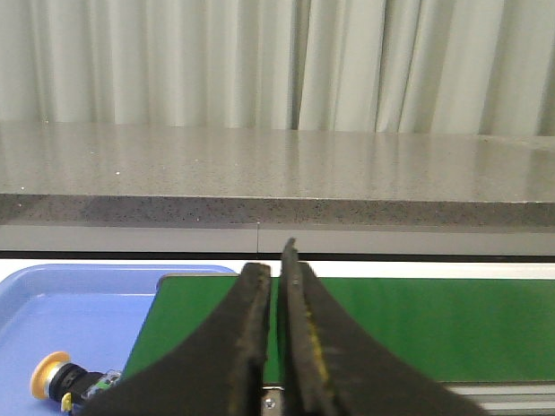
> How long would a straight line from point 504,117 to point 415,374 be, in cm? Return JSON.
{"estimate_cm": 132.1}
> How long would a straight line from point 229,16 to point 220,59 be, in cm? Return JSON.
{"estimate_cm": 10.6}
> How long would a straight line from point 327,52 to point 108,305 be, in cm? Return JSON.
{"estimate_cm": 85.1}
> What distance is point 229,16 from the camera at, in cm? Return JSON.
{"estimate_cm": 106.3}
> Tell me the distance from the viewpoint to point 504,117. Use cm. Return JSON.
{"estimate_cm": 120.8}
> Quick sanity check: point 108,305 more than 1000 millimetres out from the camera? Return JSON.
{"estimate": false}
